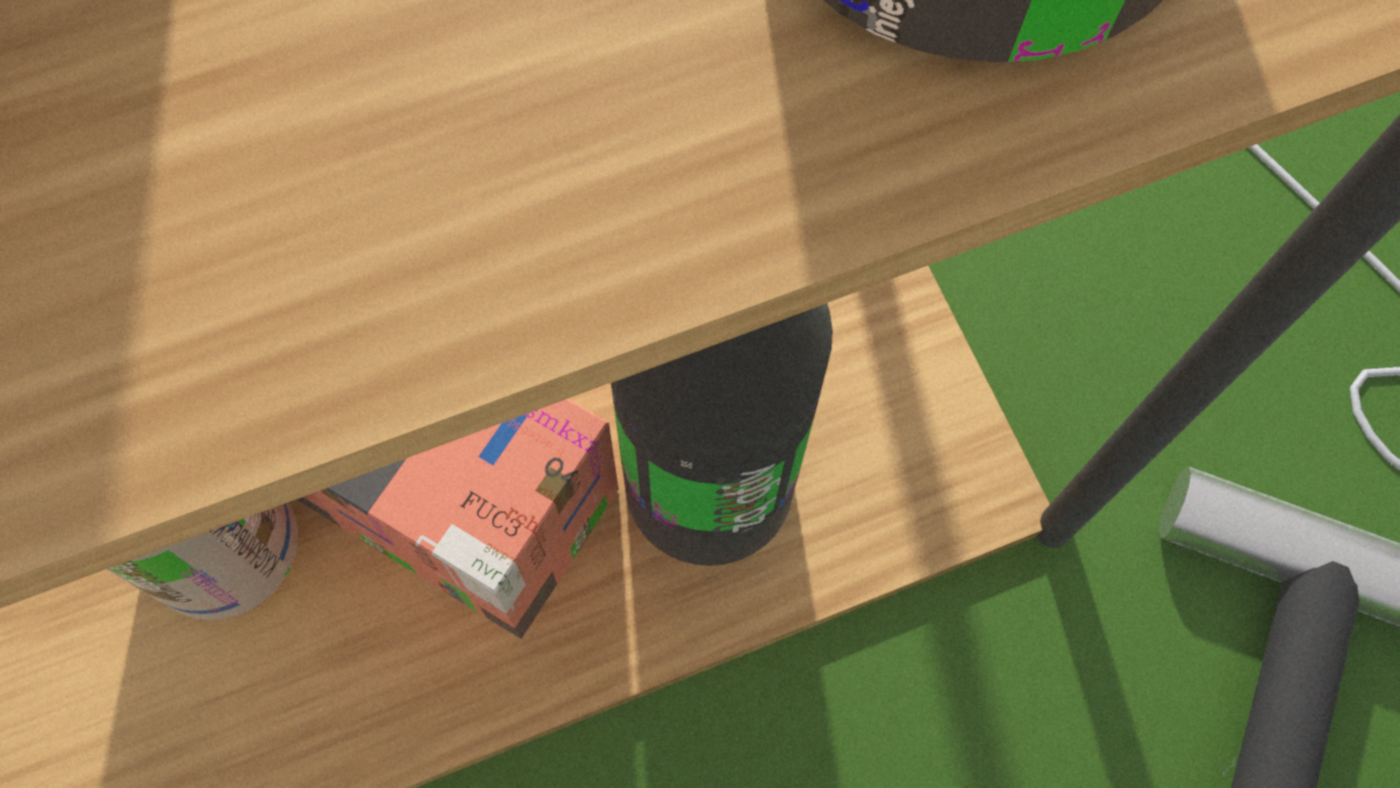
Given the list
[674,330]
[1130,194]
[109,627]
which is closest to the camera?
[674,330]

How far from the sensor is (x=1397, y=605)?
470 mm

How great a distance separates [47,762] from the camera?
1.504 feet

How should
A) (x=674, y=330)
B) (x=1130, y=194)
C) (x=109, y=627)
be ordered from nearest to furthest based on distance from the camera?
(x=674, y=330) → (x=109, y=627) → (x=1130, y=194)

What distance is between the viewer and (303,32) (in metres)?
0.210

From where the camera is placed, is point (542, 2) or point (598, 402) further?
point (598, 402)

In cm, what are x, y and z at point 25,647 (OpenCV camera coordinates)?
(-22.9, 8.6, 47.1)

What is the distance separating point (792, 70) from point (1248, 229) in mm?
391

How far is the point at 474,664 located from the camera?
1.546ft

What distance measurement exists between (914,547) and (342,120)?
0.325 m

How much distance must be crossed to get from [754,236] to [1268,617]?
0.363 metres

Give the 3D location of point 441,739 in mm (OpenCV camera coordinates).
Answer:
(-86, 115, 462)

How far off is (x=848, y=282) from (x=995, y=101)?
0.036 meters

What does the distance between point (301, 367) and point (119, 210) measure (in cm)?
3.7

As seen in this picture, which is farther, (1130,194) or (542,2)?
(1130,194)

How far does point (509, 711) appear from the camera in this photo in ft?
1.529

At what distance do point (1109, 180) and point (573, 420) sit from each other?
9.63 inches

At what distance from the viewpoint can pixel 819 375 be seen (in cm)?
35.9

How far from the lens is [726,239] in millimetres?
198

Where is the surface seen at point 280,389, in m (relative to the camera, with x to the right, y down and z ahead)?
(-0.057, -0.001, 0.190)

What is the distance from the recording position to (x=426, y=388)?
190 millimetres

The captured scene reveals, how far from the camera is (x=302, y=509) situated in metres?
0.490
